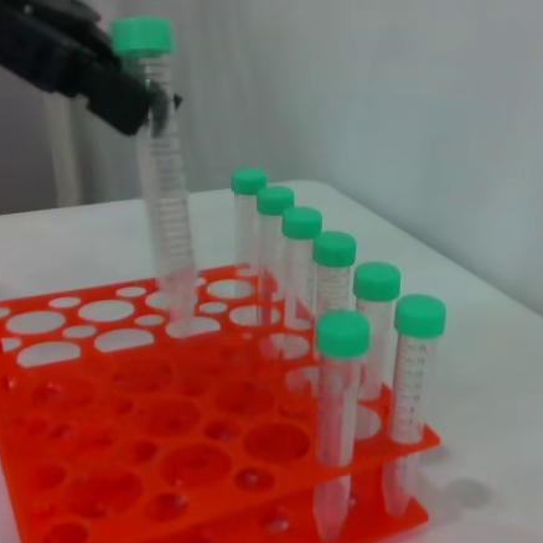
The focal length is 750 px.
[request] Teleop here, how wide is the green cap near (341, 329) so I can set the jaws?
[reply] In reality, the green cap near (341, 329) is 21 millimetres wide.
